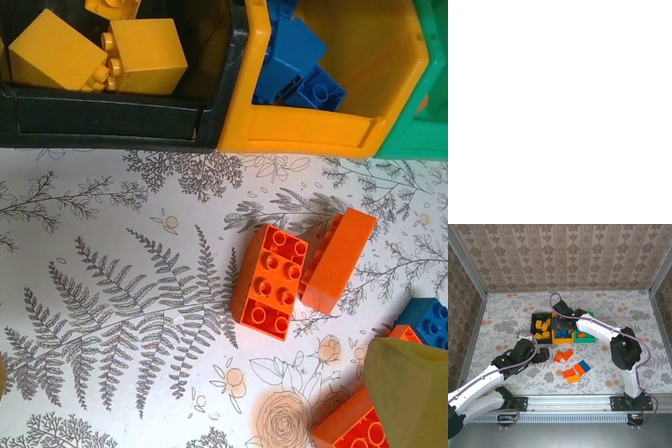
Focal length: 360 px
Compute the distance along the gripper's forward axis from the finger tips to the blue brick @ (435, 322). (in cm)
12.8 cm
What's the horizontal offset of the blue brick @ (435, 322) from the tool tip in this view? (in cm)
Right by 17.9 cm
